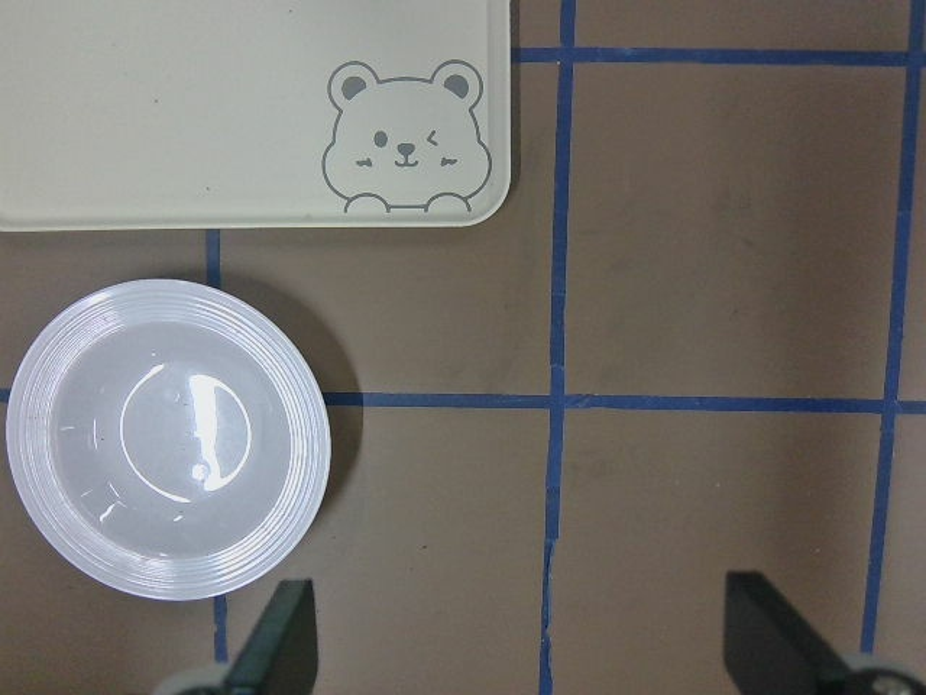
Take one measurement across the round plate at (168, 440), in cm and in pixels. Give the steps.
Actual size ≈ 22.3 cm
Edges: (168, 281), (168, 598)
Size in pixels = 598 − 281 = 317 px
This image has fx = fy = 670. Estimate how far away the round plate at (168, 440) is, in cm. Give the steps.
Depth = focal length × actual size ÷ size in pixels = 670 × 22.3 ÷ 317 = 47.1 cm
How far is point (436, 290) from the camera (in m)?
0.474
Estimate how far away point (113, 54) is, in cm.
45.6
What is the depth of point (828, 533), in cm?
49.1
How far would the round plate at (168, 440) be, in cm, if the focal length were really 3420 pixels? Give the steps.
Depth = focal length × actual size ÷ size in pixels = 3420 × 22.3 ÷ 317 = 240.6 cm
